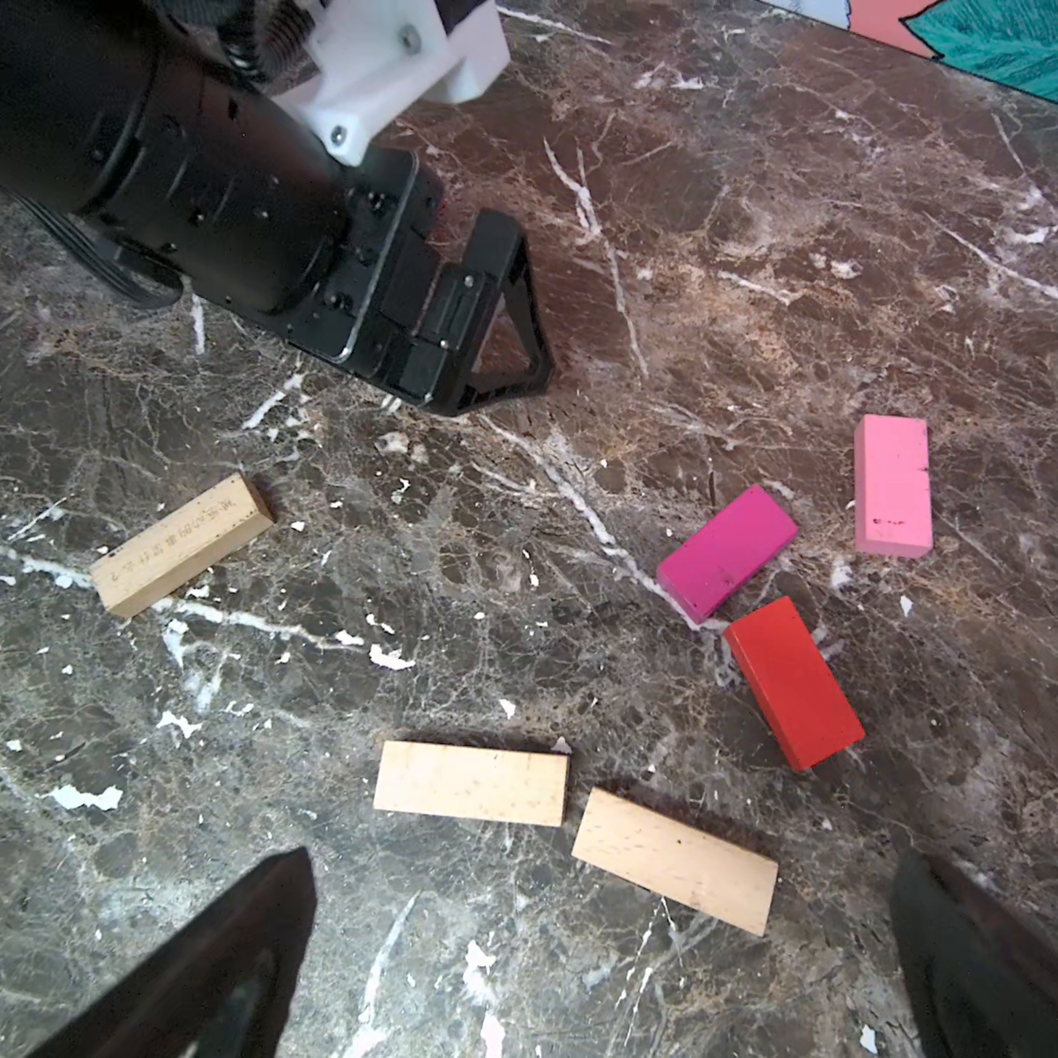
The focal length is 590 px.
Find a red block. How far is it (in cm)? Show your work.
Position in the image: (801, 699)
Edges: (758, 702), (827, 665)
Size in pixels = √((827 - 758)² + (702 - 665)²) = 78 px
Actual size ≈ 3.2 cm
Distance = focal length · actual size / size in pixels = 590 · 3.2 / 78 = 24.2 cm
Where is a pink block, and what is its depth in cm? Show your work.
Position in the image: (731, 548)
Edges: (675, 599), (777, 505)
Size in pixels = √((777 - 675)² + (599 - 505)²) = 139 px
Actual size ≈ 6.2 cm
Distance = focal length · actual size / size in pixels = 590 · 6.2 / 139 = 26.3 cm
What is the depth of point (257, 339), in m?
0.323
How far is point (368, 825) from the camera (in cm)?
24.5
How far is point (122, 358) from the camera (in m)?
0.322
